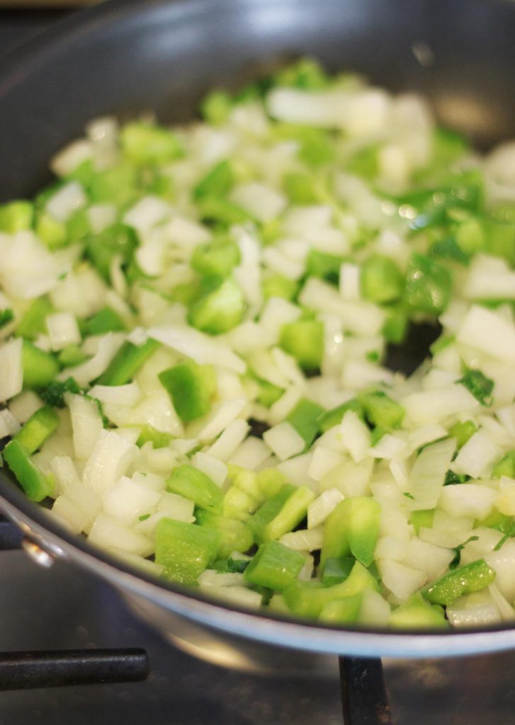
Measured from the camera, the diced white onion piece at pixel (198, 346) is 12.5 in away.
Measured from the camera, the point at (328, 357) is 13.1 in away.
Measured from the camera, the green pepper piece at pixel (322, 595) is 10.5 in away.
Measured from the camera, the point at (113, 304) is 13.4 in away.
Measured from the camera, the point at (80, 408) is 12.0 in away.
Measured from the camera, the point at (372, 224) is 14.3 in away.
